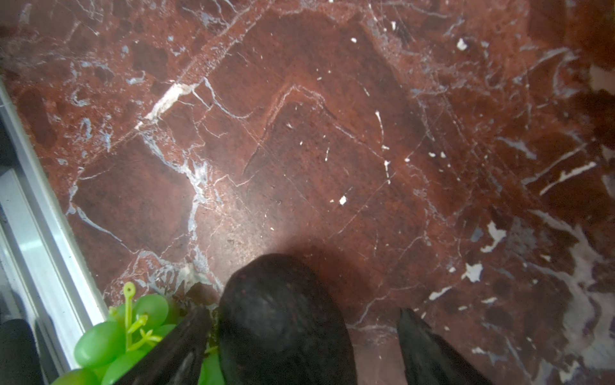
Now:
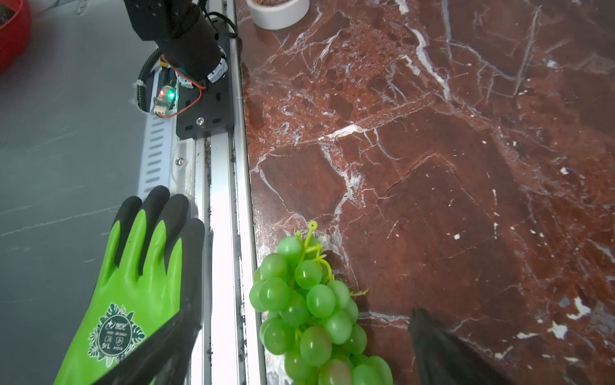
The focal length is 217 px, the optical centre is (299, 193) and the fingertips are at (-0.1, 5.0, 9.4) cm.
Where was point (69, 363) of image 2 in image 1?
out of view
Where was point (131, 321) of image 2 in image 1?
out of view
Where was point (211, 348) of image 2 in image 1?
out of view
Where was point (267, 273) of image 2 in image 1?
out of view
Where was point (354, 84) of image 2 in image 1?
[157, 12]
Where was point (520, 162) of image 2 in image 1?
[405, 53]
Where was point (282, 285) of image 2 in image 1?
out of view
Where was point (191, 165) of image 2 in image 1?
out of view
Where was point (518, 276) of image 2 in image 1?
[422, 223]
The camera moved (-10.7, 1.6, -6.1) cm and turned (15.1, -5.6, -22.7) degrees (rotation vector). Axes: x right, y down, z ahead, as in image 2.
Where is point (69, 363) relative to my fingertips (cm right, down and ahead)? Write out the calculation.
Same point in image 1: out of view, so can't triangulate
Depth ≈ 17.2 cm
Right of the camera ≈ -18.4 cm
Down from the camera ≈ 12.6 cm
From the fingertips = (right, down, depth) - fingertips = (-18.4, 12.6, 17.2) - (-0.1, 5.0, 9.4) = (-18.3, 7.6, 7.8) cm
Is that point where the fingertips would close? no
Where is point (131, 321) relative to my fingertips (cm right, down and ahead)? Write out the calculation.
Same point in image 1: out of view, so can't triangulate
Depth ≈ 17.8 cm
Right of the camera ≈ -13.8 cm
Down from the camera ≈ 9.9 cm
From the fingertips = (right, down, depth) - fingertips = (-13.8, 9.9, 17.8) - (-0.1, 5.0, 9.4) = (-13.7, 4.9, 8.4) cm
Is that point where the fingertips would close? no
